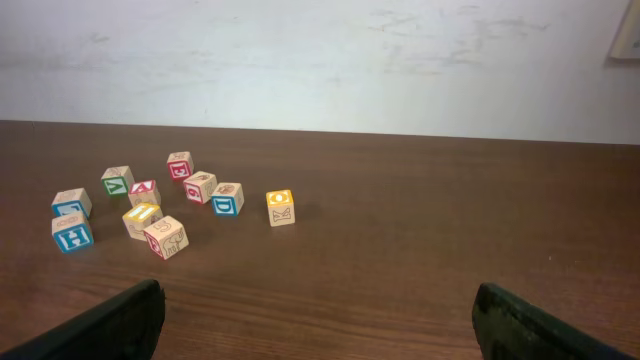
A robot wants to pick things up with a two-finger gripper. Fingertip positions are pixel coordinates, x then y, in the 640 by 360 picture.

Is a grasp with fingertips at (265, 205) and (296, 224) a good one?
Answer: Yes

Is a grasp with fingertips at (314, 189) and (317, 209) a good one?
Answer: No

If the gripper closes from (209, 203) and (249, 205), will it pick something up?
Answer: Yes

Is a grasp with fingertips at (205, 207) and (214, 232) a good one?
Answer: No

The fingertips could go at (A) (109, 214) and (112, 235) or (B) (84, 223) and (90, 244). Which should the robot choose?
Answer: B

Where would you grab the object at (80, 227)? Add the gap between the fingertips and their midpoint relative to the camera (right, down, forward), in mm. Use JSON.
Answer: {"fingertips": [[48, 245], [102, 228]], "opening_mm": 53, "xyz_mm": [-277, 67, 371]}

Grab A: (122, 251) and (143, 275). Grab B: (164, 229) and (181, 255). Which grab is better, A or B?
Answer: B

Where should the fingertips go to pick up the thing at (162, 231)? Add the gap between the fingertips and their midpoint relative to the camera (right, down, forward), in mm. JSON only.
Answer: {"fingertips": [[134, 250], [200, 232]], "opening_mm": 69, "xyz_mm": [-166, 70, 360]}

